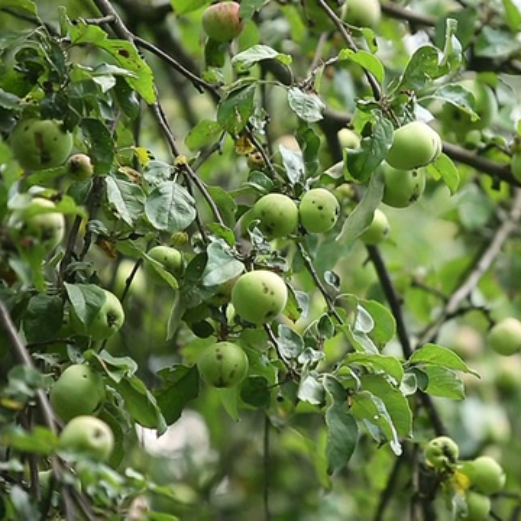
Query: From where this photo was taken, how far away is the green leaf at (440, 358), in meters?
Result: approximately 1.31 meters
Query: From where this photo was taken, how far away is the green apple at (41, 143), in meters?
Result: approximately 1.18 meters
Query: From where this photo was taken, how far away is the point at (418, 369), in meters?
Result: approximately 1.31 meters
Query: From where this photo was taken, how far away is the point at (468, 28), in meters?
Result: approximately 1.63 meters
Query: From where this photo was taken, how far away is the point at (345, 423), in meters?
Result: approximately 1.23 meters
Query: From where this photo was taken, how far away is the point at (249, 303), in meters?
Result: approximately 1.20 meters
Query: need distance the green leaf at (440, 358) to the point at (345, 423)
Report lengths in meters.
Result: approximately 0.12 meters
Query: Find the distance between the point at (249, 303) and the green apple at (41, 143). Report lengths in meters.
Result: approximately 0.19 meters
